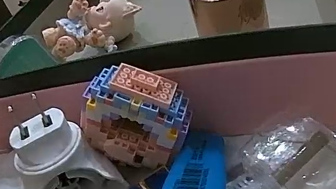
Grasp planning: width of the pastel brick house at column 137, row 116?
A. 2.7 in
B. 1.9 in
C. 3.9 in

B

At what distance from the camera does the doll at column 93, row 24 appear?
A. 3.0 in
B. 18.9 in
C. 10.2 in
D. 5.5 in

C

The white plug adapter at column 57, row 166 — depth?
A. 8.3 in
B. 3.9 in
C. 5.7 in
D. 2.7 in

C

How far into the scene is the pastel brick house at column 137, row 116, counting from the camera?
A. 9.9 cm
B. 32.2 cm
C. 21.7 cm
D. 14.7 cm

D

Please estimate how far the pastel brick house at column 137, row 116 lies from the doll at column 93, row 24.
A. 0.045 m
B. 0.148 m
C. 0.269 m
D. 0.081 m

B

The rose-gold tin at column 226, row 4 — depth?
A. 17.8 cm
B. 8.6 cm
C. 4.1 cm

A

